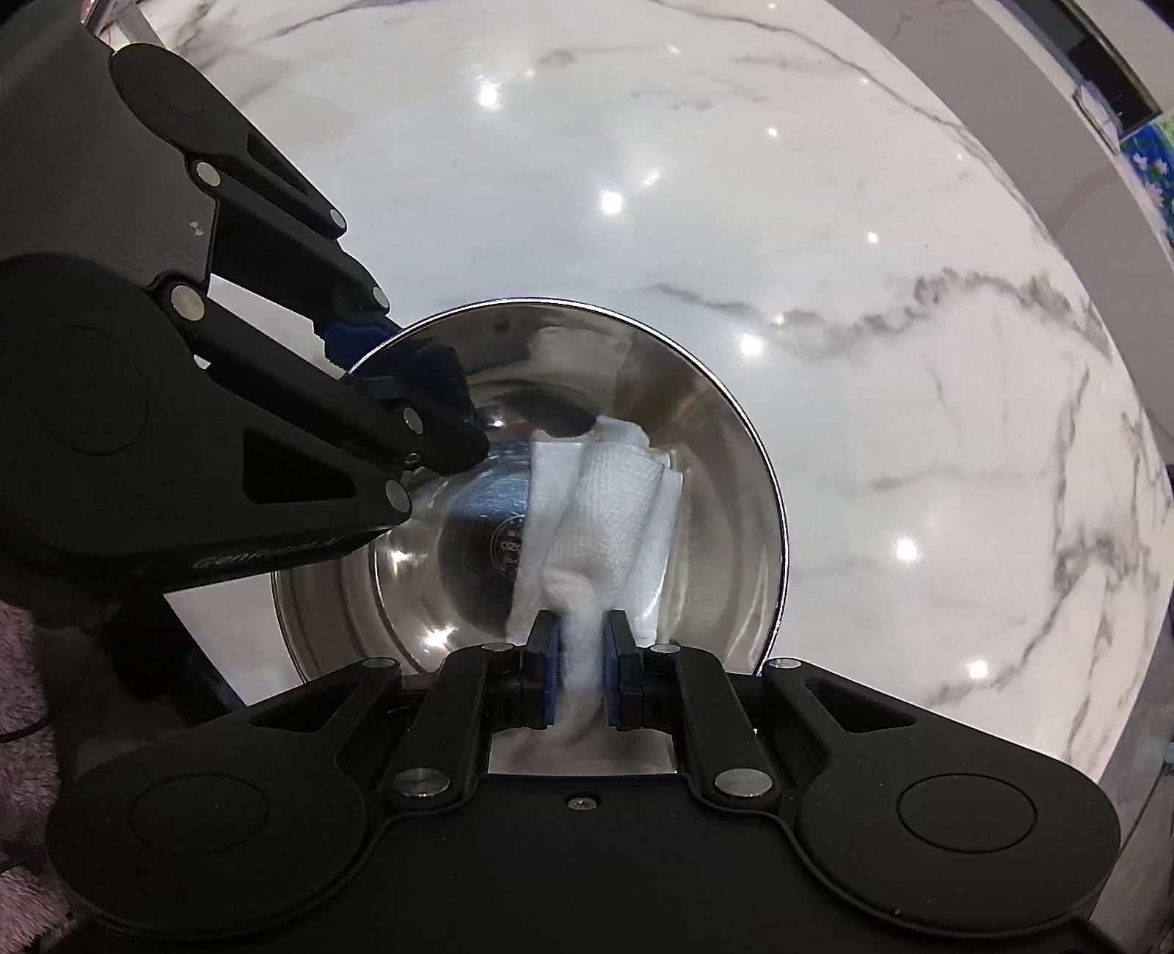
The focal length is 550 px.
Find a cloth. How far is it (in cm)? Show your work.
Location: (605, 498)
Endpoints: (517, 571), (660, 591)
Size in pixels = sqrt((660 - 517)^2 + (591 - 571)^2) = 144 px
True size: about 3.8 cm
Distance = focal length * true size / size in pixels = 550 * 3.8 / 144 = 14.5 cm
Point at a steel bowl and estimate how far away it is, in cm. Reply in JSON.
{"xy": [430, 591], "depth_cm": 16.5}
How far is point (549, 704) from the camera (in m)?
0.099
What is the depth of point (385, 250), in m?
0.194
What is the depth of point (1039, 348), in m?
0.254
